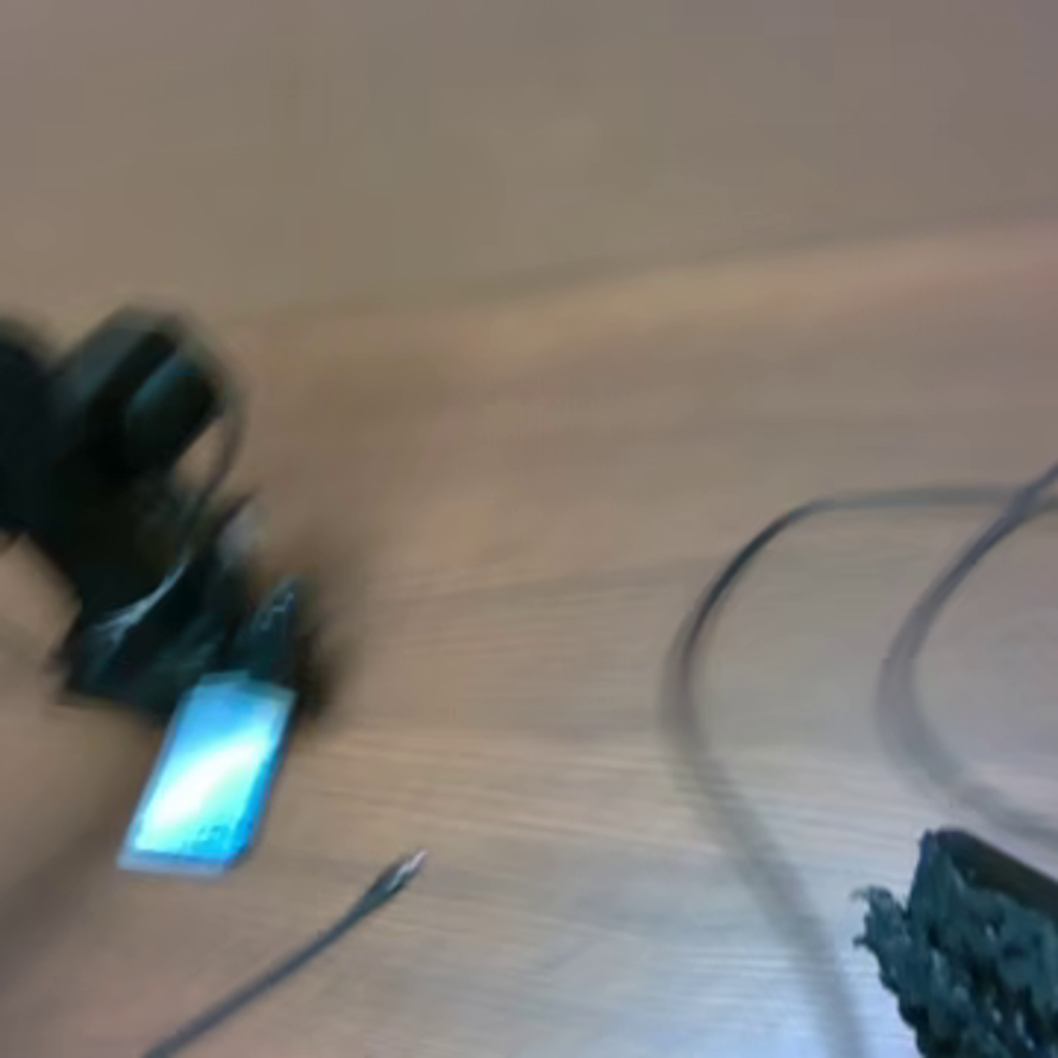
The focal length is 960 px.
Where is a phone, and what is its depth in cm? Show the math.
Location: (218, 753)
Edge pixels: (176, 872), (252, 678)
Size in pixels = √((252 − 176)² + (872 − 678)²) = 208 px
Real size ≈ 11.2 cm
Depth = focal length × real size ÷ size in pixels = 960 × 11.2 ÷ 208 = 51.7 cm
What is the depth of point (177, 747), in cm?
55.7
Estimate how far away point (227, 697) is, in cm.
56.0
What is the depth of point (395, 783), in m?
0.51
